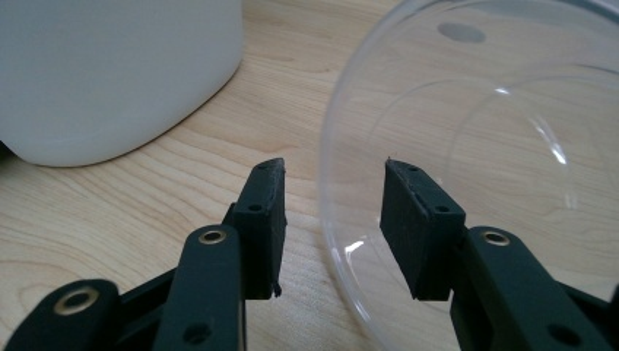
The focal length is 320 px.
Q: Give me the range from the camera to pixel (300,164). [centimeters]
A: 18.5
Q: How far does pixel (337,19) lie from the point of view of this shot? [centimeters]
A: 33.1
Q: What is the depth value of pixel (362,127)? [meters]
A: 0.211
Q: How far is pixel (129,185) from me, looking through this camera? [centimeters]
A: 16.7
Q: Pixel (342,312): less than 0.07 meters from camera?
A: No
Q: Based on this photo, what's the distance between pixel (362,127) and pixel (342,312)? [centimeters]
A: 12.2
